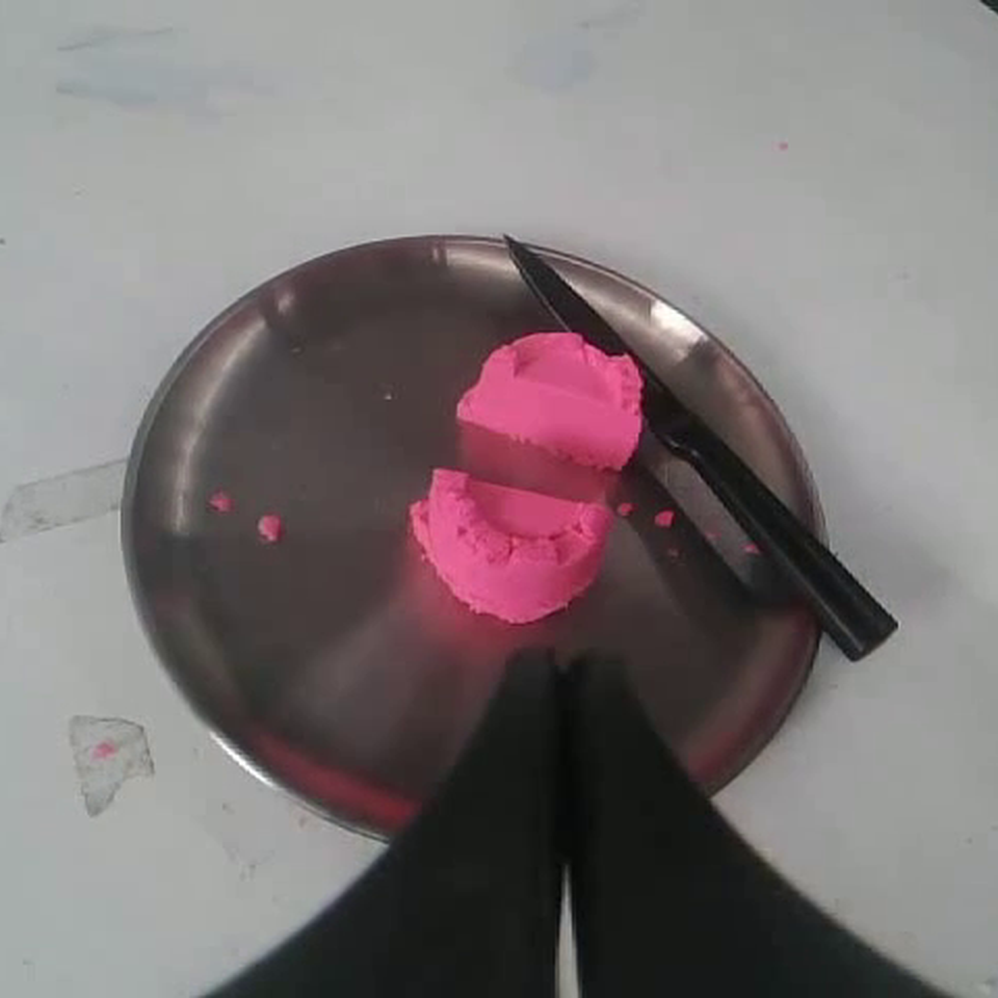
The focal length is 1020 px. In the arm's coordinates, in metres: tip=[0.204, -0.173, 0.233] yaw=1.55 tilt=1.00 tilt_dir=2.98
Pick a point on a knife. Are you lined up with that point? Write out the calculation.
Knife: pixel (722, 468)
Going straight down, the gripper lands: below the image
Gap right in the image ≈ 0.109 m
Gap up in the image ≈ 0.185 m
Image right, in the arm's axes = (cos(yaw), sin(yaw)) = (cos(1.55), sin(1.55)) = (0.021, 1.000)
Image up, in the arm's axes = (-sin(yaw), cos(yaw)) = (-1.000, 0.021)
Move = gap right · image right + gap up · image up = 0.109 · (0.021, 1.000) + 0.185 · (-1.000, 0.021) = (-0.183, 0.113) m
Goal = tip + move = (0.204, -0.173) + (-0.183, 0.113) = (0.021, -0.060) m
Distance to move = √((-0.183)² + 0.113²) = 0.215 m
Lined up (within 0.02 m)? 0.215 ≥ 0.02, so no
